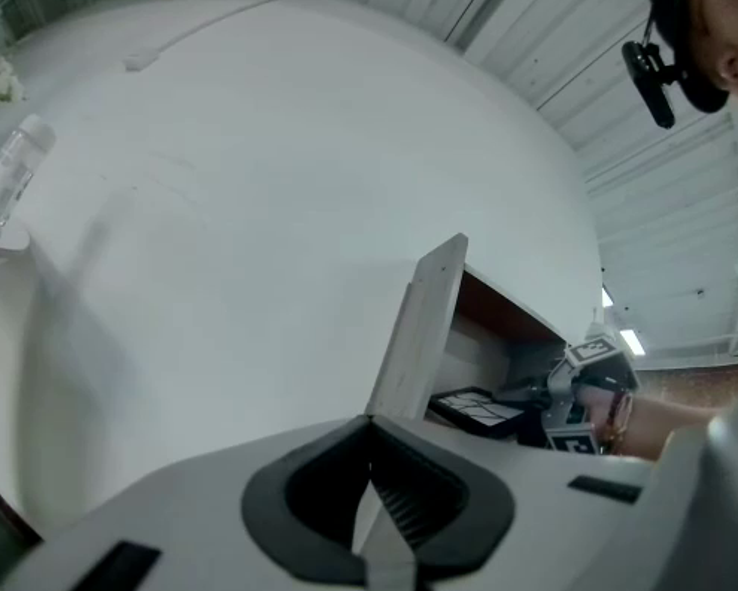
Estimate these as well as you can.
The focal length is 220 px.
Looking at this photo, would you say the surface at [400, 387] is nearer to the camera than the surface at [333, 178]? Return a boolean.
True
Which is the more faraway one, the surface at [416, 336] or the surface at [451, 481]?
The surface at [416, 336]
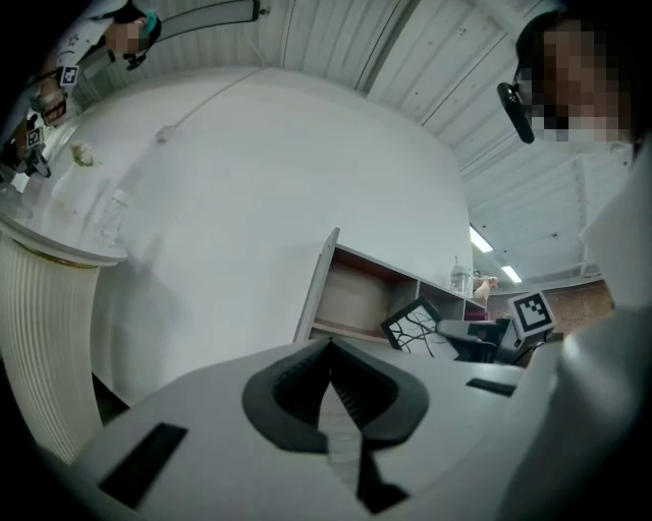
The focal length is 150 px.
Looking at this photo, would you say the surface at [211, 298] is nearer to the camera than the surface at [349, 197]? Return a boolean.
True
Which is the more faraway one, the surface at [304, 199] or the surface at [321, 117]?
The surface at [321, 117]
